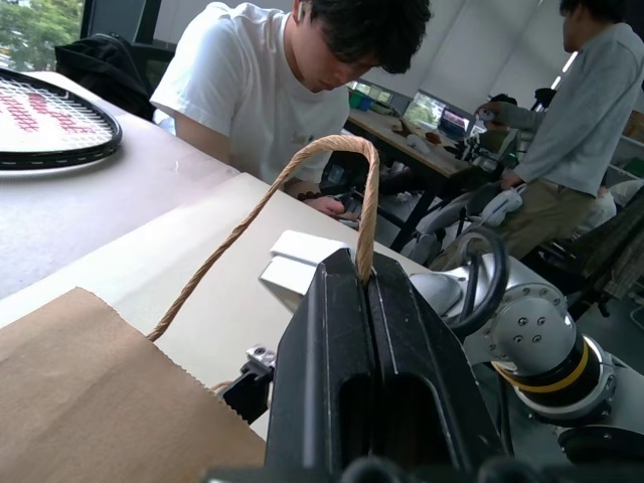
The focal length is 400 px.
Give me the range from the camera to the surface at <26, 112>. Report lengths in mm.
=> 466 millimetres.
The surface at <509, 305> nearer to the lens than the surface at <565, 191>?
=> Yep.
How far does the surface at <554, 370> sit from the surface at <119, 169>, in mm?
=> 490 millimetres.
